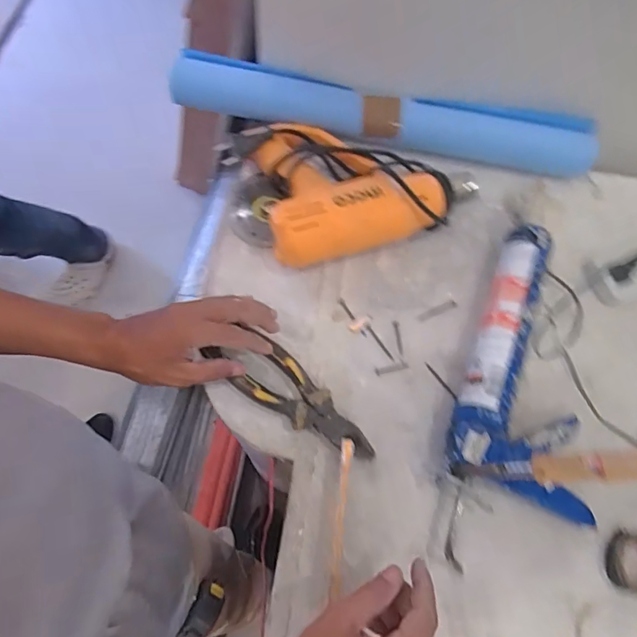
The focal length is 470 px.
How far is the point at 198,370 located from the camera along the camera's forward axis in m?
0.431

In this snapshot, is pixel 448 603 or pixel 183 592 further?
pixel 183 592

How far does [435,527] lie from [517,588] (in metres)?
0.086

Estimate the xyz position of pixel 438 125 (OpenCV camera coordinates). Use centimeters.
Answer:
(14.1, -22.7, 56.0)

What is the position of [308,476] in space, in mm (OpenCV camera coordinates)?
(-10, 152, 456)

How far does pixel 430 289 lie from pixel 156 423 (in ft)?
2.832

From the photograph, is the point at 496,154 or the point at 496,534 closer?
the point at 496,534

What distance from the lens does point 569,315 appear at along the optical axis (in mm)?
505

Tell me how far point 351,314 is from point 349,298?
1.9cm

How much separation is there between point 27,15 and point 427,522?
2.201 meters

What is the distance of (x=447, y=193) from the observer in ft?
1.722

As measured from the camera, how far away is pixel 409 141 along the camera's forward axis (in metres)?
0.575

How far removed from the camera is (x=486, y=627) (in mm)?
415

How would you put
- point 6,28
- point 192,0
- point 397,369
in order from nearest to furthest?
1. point 397,369
2. point 192,0
3. point 6,28

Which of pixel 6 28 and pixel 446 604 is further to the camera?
pixel 6 28

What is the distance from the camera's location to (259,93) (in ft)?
1.852

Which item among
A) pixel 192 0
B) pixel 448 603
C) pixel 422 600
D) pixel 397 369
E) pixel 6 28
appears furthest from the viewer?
pixel 6 28

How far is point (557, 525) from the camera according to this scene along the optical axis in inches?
17.51

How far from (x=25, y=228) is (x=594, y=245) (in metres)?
1.022

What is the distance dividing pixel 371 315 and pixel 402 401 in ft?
0.321

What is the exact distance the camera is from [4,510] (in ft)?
0.932

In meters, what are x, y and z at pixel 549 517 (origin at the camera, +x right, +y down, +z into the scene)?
(0.217, 0.188, 0.446)

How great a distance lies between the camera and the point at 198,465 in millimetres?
1170
